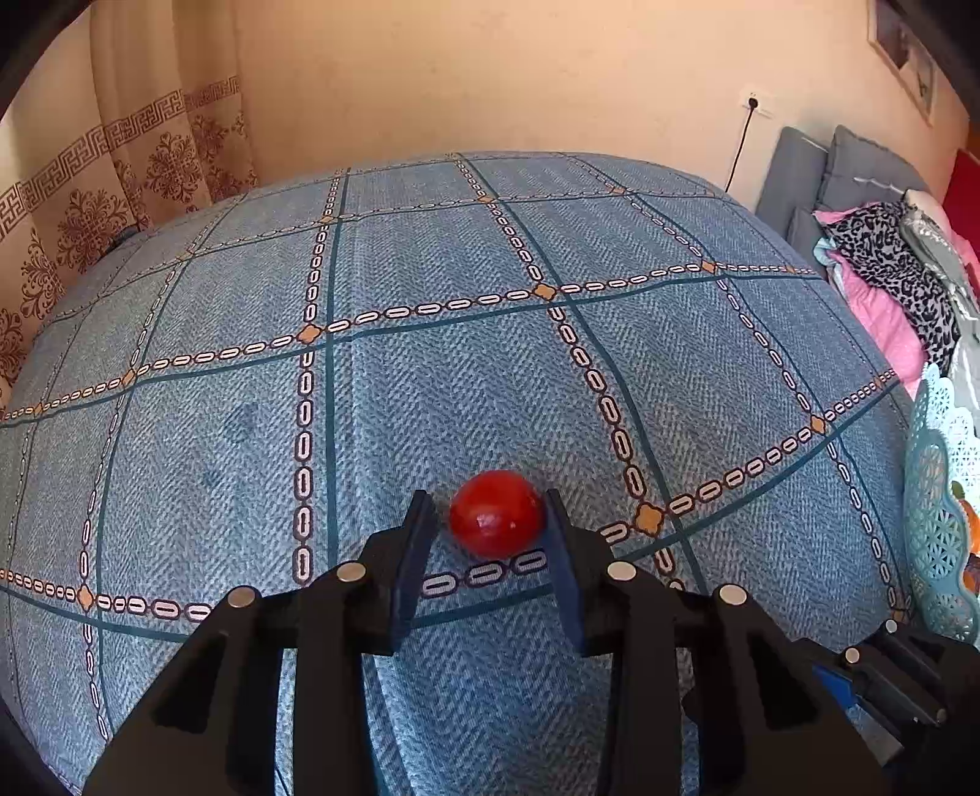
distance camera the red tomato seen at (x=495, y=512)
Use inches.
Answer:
About 4.3 in.
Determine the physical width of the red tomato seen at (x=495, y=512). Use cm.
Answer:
About 2.8 cm.
